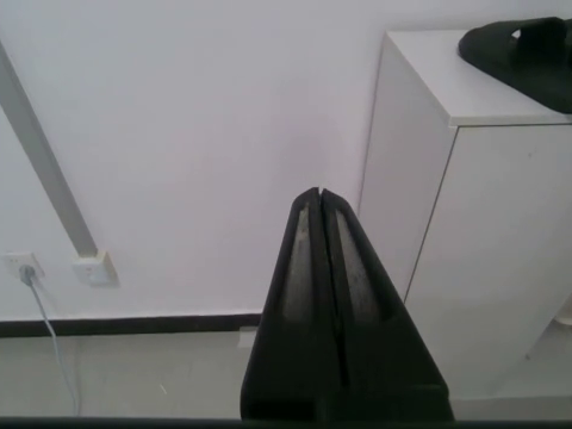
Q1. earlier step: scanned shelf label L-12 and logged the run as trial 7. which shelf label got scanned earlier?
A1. label L-12

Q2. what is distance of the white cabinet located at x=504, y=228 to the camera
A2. Depth: 14.9 inches.

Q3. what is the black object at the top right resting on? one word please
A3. cabinet

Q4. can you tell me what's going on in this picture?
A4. a dark gripper points toward a white wall, with a white cabinet on the right that has a black object on top and a plugged-in cord on the left.

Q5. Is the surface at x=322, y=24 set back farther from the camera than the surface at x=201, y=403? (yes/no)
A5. No.

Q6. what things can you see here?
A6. gripper, cabinet, black object, wall outlet, plug and cord

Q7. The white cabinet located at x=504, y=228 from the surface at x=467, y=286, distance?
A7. It's about 3.7 inches.

